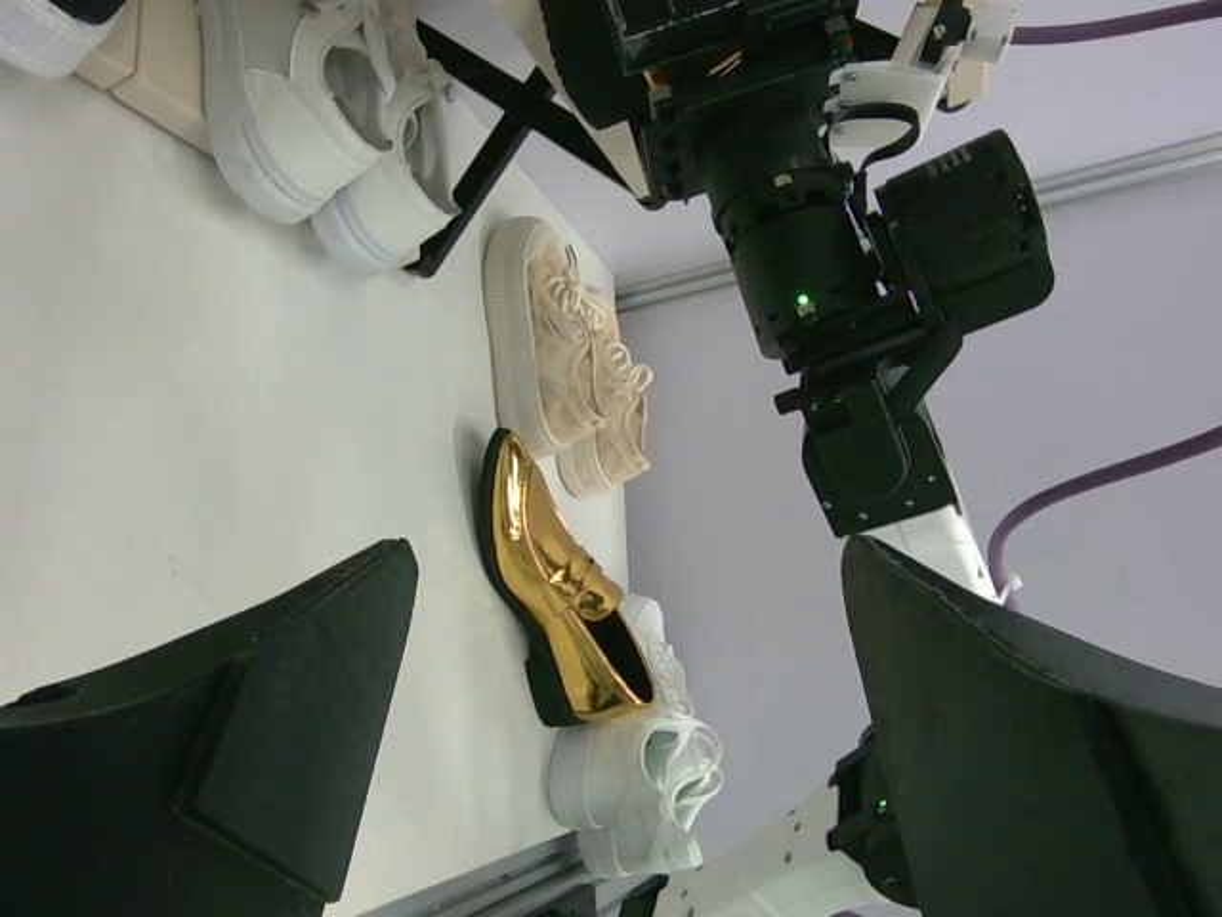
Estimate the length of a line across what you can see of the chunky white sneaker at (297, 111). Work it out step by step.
Actual size ≈ 9.5 cm
Opposite edges: (205, 111), (382, 111)
Size in the image = 382 - 205 = 177 px
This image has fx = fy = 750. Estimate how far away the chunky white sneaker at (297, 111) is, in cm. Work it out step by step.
Depth = focal length * actual size / size in the image = 750 * 9.5 / 177 = 40.3 cm
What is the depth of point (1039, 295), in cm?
29.5
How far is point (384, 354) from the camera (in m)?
0.569
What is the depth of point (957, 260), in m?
0.293
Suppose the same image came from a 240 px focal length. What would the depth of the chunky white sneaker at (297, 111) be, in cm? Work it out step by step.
Depth = focal length * actual size / size in the image = 240 * 9.5 / 177 = 12.9 cm
